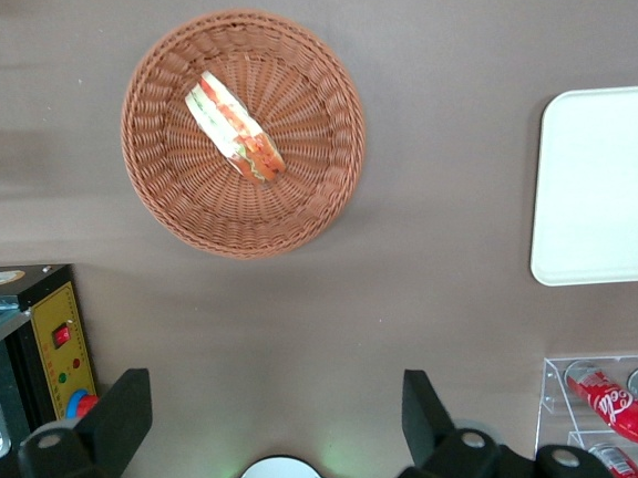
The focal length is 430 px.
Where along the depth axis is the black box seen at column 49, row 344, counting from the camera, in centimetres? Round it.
I'd say 55cm.
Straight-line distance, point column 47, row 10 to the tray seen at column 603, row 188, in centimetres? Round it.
Approximately 76cm.
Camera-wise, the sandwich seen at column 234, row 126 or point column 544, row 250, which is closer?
The closer one is the sandwich seen at column 234, row 126.
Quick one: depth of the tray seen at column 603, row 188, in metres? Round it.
Roughly 0.59m from the viewpoint.
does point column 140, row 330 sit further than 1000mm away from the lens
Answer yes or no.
no
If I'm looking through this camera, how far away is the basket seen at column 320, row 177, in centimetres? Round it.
I'd estimate 57cm.
